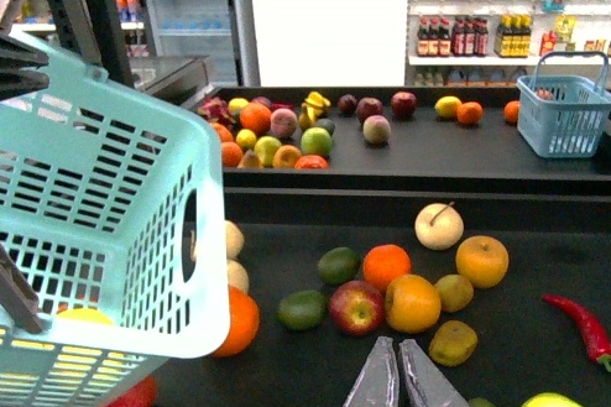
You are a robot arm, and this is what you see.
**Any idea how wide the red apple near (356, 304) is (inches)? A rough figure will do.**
3 in.

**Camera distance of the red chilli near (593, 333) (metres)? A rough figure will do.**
0.68 m.

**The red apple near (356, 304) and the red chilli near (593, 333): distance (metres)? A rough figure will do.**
0.33 m.

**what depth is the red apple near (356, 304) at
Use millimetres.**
705 mm.

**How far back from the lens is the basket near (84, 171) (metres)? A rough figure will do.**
0.54 m.

